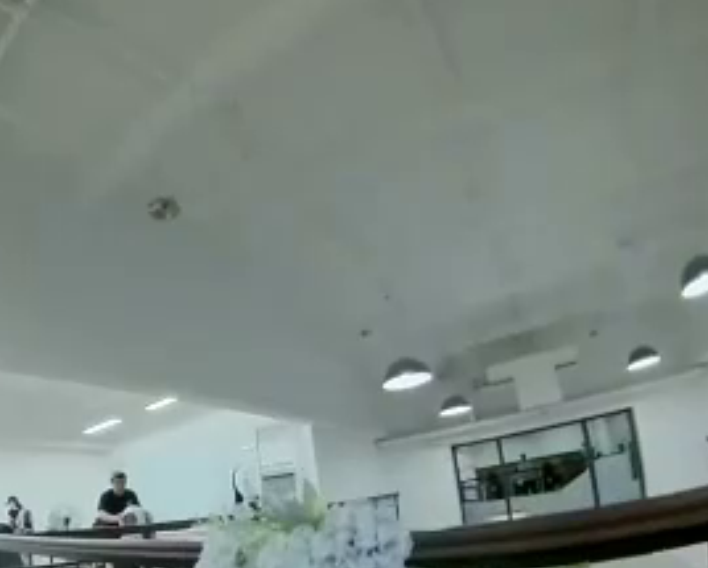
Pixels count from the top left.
In this image, the depth of the surface at column 302, row 59 is roughly 2.69 m.
The estimated distance from the surface at column 421, row 350 to the surface at column 373, row 241 is 2.83 m.
The camera sees the surface at column 421, row 350 at a depth of 6.70 m.
The distance from the surface at column 521, row 241 to the surface at column 392, row 220 is 1.72 m.
